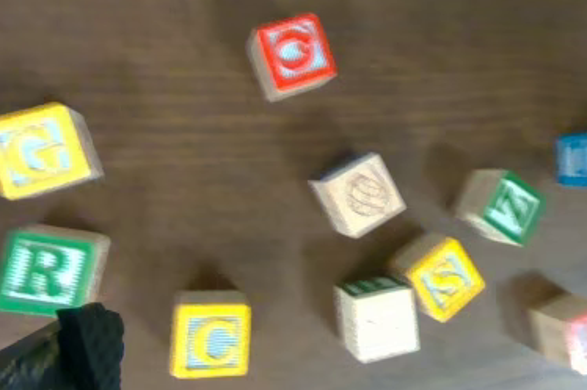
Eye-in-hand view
Q: If a tool must reach the block @ [36, 146] from the side not facing the cube @ [211, 323], is that left or right, from the camera's view?
A: left
Q: If I flick the block @ [36, 146] sideways toward whichever left-or-right border of the image is farthest, does it go right or left?
A: right
